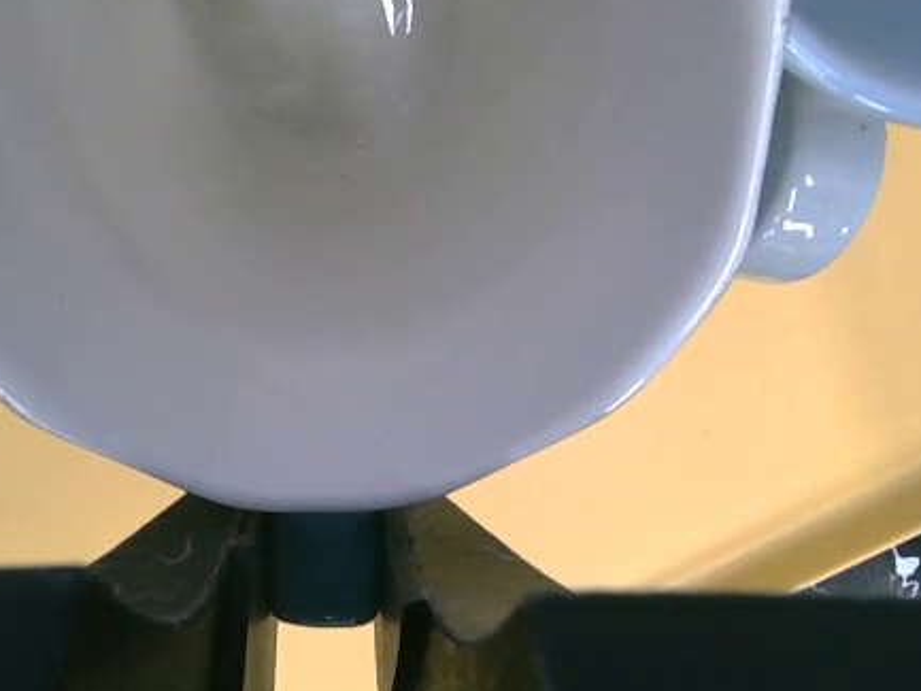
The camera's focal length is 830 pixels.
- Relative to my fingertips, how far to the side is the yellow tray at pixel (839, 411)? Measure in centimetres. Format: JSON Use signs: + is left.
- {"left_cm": -13.0}
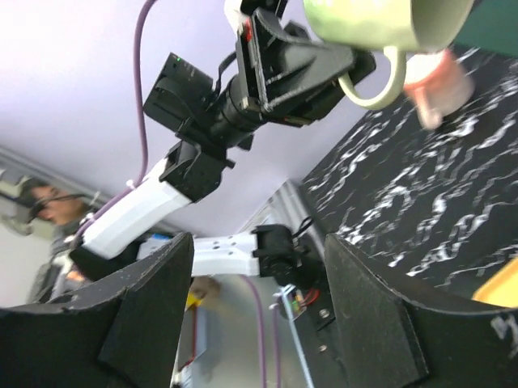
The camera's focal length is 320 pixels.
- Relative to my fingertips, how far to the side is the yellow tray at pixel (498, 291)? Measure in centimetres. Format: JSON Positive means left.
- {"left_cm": -27.5}
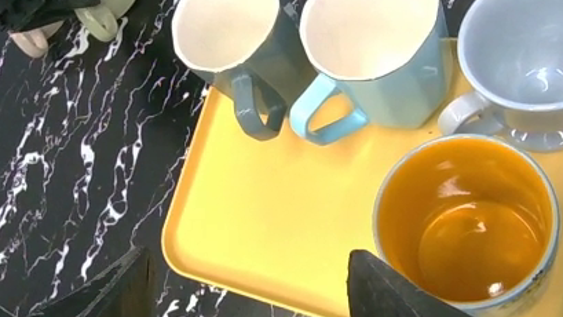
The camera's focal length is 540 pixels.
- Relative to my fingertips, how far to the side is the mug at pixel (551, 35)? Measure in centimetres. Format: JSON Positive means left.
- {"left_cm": -18.0}
